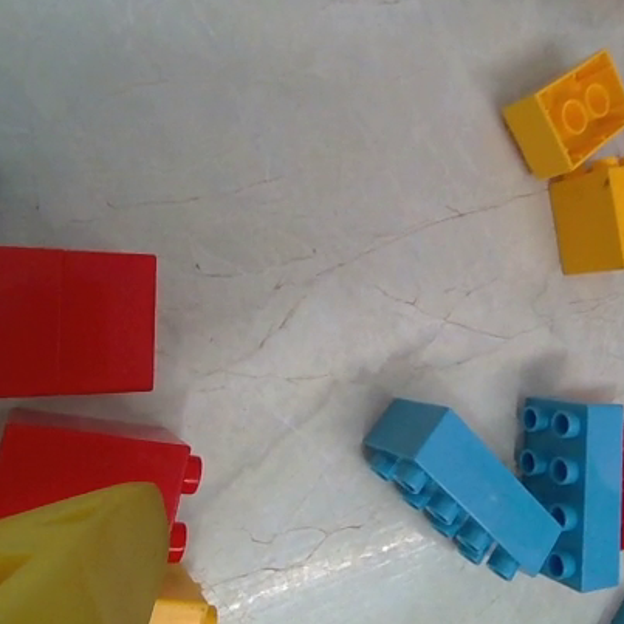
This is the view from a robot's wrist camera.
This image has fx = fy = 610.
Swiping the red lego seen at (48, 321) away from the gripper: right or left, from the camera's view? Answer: left
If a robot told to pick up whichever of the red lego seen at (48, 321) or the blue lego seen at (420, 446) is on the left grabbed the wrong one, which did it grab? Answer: the blue lego
